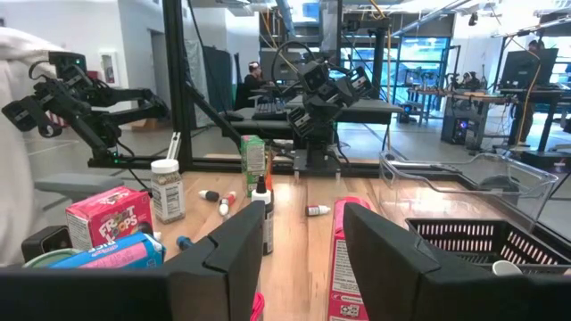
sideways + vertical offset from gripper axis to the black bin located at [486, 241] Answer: Right 29.3 cm; down 20.6 cm
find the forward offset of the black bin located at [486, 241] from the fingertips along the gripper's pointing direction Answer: Roughly 26.4 cm
